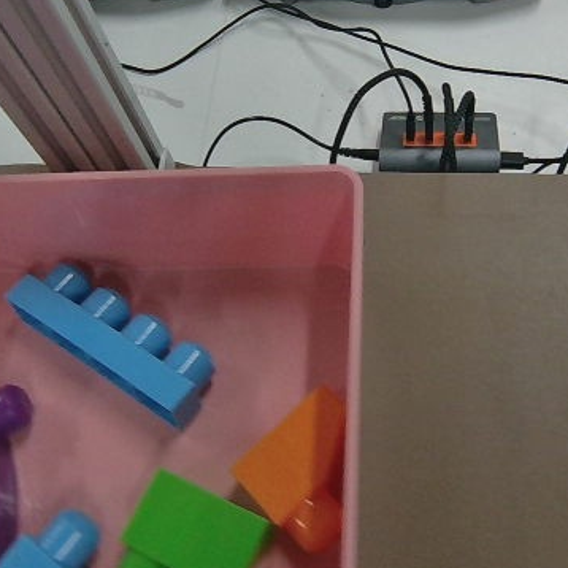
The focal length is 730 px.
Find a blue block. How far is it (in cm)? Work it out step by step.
Location: (78, 318)
Edges: (92, 367), (129, 314)
Size in the image = √((129 − 92)² + (367 − 314)²) = 65 px
True size ≈ 3.7 cm
Depth = focal length × true size / size in the image = 730 × 3.7 / 65 = 41.6 cm
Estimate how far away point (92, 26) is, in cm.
36.3
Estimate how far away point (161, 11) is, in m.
0.71
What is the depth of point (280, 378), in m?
0.42
